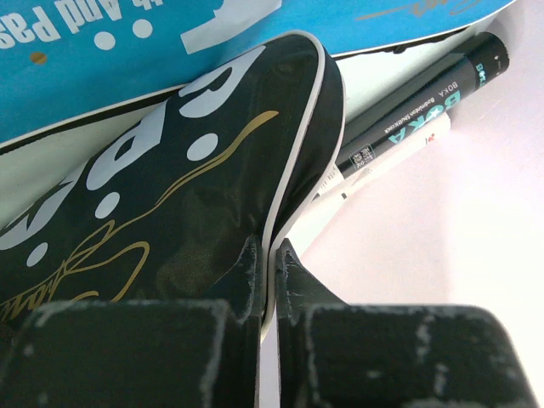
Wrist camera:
How do the surface at (54, 193) and the surface at (339, 202) compare, which is closer to the camera? Return JSON.
=> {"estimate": "surface at (54, 193)"}
How do the surface at (292, 117) and the surface at (488, 35) compare, which is closer to the camera? Return JSON.
=> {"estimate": "surface at (292, 117)"}
How do the surface at (87, 117) and the surface at (224, 321) compare, which is closer to the camera? Return JSON.
=> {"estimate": "surface at (224, 321)"}
What's the z-distance of the surface at (431, 102) from the camera, in m? Return JSON.
=> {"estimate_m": 0.458}
Taking depth into account, what's the distance between the surface at (488, 35) and the surface at (339, 202), in m? Return JSON.
=> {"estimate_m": 0.322}
